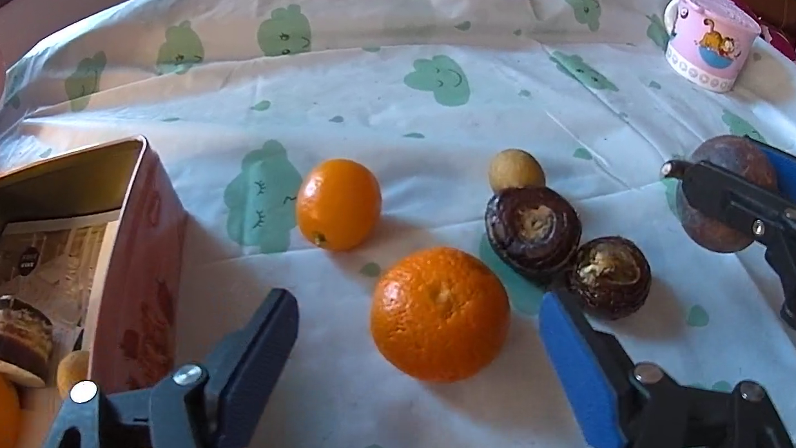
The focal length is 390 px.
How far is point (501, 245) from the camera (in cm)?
15.6
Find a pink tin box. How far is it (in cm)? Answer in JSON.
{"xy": [138, 240], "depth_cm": 11.9}
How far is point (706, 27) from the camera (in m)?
0.277
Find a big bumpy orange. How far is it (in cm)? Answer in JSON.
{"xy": [439, 312], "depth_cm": 11.1}
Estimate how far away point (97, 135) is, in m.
0.211
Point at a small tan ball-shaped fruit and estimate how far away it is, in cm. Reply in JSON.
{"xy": [515, 169], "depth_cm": 17.6}
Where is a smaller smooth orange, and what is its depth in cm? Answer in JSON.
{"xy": [338, 204], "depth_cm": 15.1}
